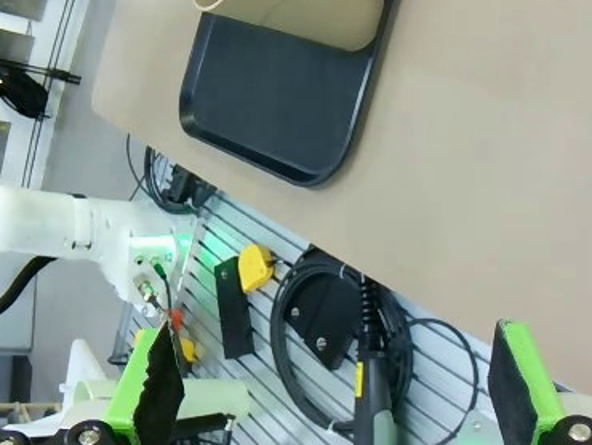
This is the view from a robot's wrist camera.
Query: How far is the tray seen at x=290, y=100 from where the picture was taken?
1) 16 inches
2) 23 inches
3) 34 inches
Result: 2
Query: Which one is closer up, the point at x=272, y=149 or the point at x=580, y=152?
1) the point at x=580, y=152
2) the point at x=272, y=149
Result: 1
Query: How far does the point at x=351, y=151 lie from the point of view of this shot?
1) 37 inches
2) 20 inches
Result: 2
Query: I'm trying to tell which is farther from the camera, the point at x=103, y=133 or the point at x=151, y=191.
1) the point at x=103, y=133
2) the point at x=151, y=191
Result: 1
